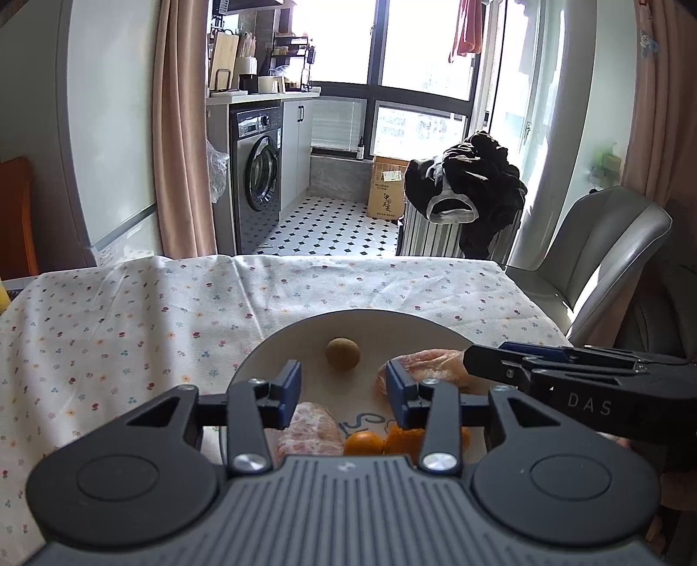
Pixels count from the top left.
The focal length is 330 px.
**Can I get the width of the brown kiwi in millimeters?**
Close to 26mm.

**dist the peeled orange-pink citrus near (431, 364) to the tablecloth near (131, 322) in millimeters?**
Straight line: 288mm.

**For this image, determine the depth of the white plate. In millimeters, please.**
Looks like 247mm.

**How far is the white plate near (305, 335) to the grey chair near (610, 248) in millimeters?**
Just about 994mm.

